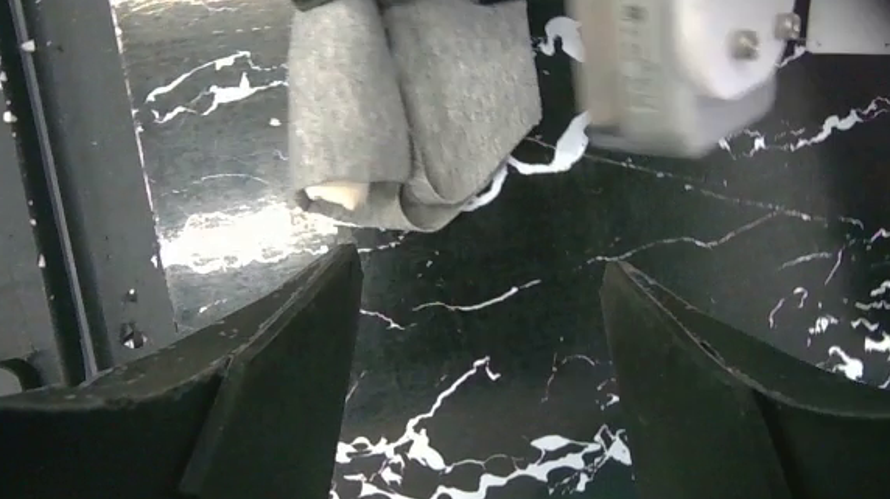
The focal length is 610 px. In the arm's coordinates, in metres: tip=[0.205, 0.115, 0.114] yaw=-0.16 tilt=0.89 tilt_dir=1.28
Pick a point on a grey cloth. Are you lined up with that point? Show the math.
Grey cloth: at (416, 89)
Where the gripper would land, going straight down: (438, 241)
Offset right in the image ≈ -0.009 m
Offset up in the image ≈ 0.063 m
Image right, in the arm's axes = (cos(yaw), sin(yaw)) = (cos(-0.16), sin(-0.16)) = (0.987, -0.159)
Image up, in the arm's axes = (-sin(yaw), cos(yaw)) = (0.159, 0.987)
Move = offset right × image right + offset up × image up = -0.009 × (0.987, -0.159) + 0.063 × (0.159, 0.987) = (0.001, 0.064) m
New position = tip + move = (0.205, 0.115) + (0.001, 0.064) = (0.206, 0.179) m
Distance to move = √(0.001² + 0.064²) = 0.064 m
Lined up (within 0.02 m)? 0.064 ≥ 0.02, so no
